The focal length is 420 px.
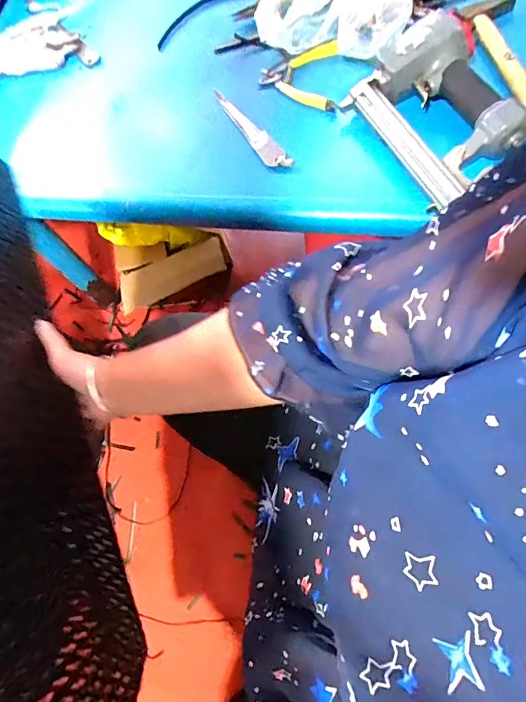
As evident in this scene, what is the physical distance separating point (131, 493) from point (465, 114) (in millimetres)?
940

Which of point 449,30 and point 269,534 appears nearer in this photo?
point 269,534

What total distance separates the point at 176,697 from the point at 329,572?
2.624ft

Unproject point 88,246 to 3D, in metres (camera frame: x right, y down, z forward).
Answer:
(-0.500, -0.298, 1.208)

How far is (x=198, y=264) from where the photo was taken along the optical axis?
3.183ft

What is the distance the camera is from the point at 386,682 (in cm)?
17.3

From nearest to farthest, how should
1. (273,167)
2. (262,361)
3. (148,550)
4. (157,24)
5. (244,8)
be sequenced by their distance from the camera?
(262,361)
(273,167)
(244,8)
(157,24)
(148,550)

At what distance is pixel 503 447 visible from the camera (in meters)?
0.161

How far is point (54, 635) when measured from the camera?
379 millimetres

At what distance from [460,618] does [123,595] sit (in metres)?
0.500

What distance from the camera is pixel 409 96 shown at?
0.551m

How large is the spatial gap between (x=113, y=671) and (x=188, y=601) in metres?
0.435

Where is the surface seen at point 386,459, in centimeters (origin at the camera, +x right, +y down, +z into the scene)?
(6.3, 5.5, 21.4)

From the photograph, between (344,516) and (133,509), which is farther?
(133,509)

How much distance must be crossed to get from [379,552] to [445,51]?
0.565 m

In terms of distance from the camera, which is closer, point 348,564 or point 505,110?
point 348,564

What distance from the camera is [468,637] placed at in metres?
0.167

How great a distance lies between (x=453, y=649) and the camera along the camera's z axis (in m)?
0.168

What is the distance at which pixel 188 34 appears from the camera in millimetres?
716

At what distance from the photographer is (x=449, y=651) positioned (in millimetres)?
169

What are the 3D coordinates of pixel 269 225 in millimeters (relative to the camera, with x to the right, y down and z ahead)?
(9, -166, 557)

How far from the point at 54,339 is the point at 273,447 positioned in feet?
0.896

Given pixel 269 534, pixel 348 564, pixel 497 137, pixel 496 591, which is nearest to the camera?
pixel 496 591
